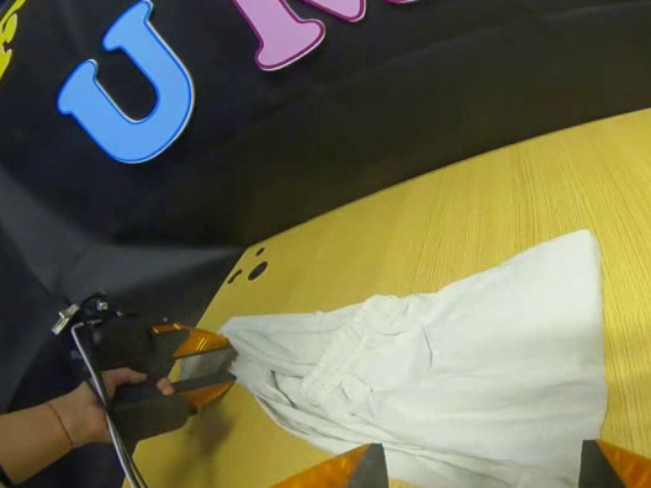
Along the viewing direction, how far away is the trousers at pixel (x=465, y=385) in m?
The estimated depth of the trousers at pixel (x=465, y=385) from the camera is 0.292 m.
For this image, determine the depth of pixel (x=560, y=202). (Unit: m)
The picture puts pixel (x=560, y=202) at a depth of 0.420 m.
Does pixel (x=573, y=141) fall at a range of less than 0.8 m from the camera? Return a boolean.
True
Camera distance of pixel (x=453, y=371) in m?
Pixel (x=453, y=371) is at a depth of 0.312 m.
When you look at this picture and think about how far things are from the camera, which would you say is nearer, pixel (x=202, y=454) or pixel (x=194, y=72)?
The nearer to the camera, of pixel (x=202, y=454) and pixel (x=194, y=72), is pixel (x=202, y=454).
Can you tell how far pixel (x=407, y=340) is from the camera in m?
The depth of pixel (x=407, y=340) is 0.377 m.
